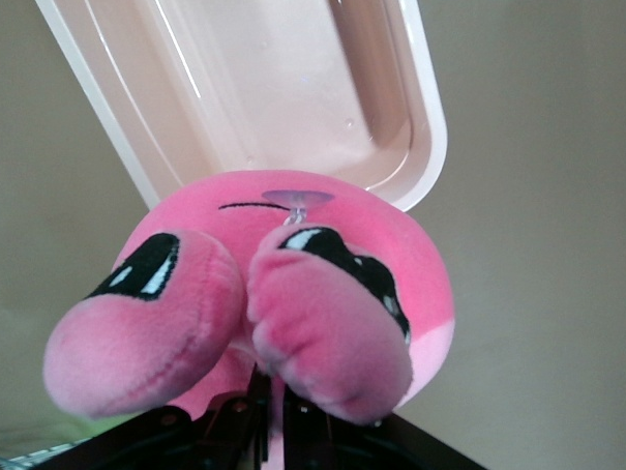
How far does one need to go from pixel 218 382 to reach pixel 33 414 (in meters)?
0.603

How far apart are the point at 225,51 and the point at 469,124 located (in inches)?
10.38

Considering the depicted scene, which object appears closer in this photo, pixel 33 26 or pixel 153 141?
pixel 153 141

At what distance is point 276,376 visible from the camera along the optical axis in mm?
133

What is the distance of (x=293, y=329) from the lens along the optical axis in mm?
103

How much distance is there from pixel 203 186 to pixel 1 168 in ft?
1.321

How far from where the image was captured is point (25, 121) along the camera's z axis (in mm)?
421

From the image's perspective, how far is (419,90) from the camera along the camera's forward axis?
0.959 feet

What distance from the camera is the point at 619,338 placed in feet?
1.774

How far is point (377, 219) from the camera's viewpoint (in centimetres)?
16.9

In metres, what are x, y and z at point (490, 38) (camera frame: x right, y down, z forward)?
(0.178, -0.197, 0.397)

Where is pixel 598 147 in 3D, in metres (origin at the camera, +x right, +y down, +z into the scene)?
(0.318, -0.097, 0.442)

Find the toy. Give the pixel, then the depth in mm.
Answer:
(290, 284), 106 mm

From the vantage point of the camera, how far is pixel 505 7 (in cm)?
38.7

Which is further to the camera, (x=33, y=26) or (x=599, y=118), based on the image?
(x=599, y=118)

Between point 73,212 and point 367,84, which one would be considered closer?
point 367,84

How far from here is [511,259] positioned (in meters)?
0.492

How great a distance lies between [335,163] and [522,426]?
1.636ft
